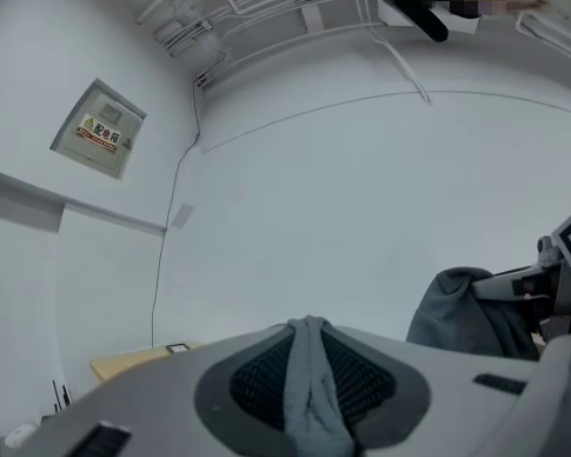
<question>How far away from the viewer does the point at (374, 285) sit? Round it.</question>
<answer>0.66 m.</answer>
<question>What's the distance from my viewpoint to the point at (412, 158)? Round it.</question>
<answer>0.71 m, roughly.</answer>
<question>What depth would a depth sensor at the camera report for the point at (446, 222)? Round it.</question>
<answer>Its depth is about 0.59 m.</answer>
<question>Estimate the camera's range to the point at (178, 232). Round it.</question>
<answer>The point at (178, 232) sits about 1.19 m away.</answer>
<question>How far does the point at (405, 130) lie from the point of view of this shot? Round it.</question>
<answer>The point at (405, 130) sits about 0.75 m away.</answer>
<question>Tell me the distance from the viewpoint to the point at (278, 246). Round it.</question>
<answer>Close to 0.88 m.</answer>
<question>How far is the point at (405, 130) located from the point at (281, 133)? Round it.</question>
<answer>My estimate is 0.71 m.</answer>
